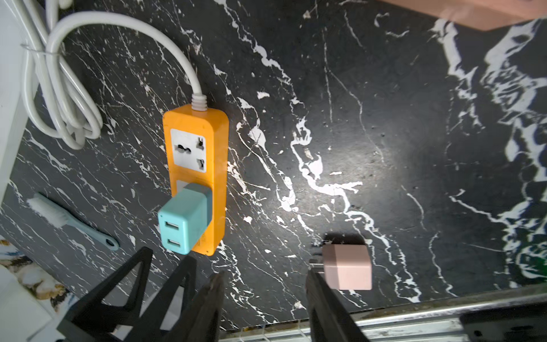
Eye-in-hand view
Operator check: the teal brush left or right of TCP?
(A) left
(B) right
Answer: (A) left
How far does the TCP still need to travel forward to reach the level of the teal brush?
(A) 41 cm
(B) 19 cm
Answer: (B) 19 cm
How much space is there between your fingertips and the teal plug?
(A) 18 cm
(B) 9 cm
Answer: (B) 9 cm
